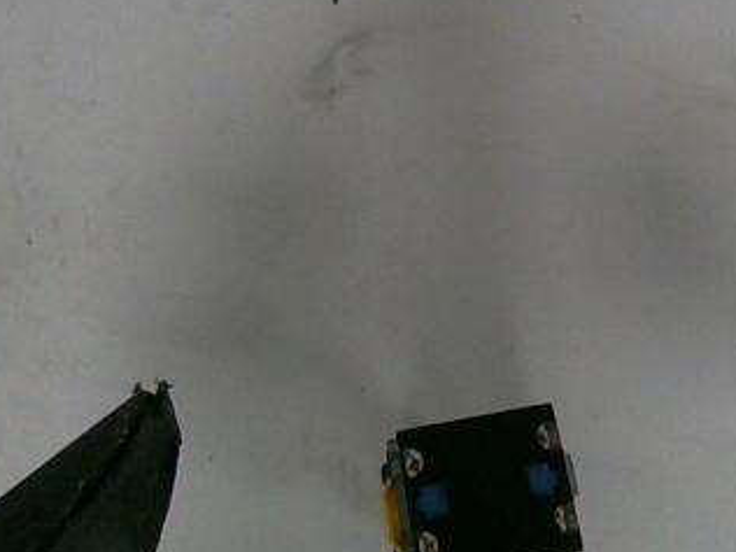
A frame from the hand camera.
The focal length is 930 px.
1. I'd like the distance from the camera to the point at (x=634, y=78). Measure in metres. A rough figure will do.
0.29 m
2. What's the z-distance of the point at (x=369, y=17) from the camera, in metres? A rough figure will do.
0.30 m
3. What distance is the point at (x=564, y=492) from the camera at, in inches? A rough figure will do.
7 in
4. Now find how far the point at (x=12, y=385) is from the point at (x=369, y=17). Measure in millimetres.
154 mm
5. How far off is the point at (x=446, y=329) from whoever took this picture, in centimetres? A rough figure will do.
27 cm
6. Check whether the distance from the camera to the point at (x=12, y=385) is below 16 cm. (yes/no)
no
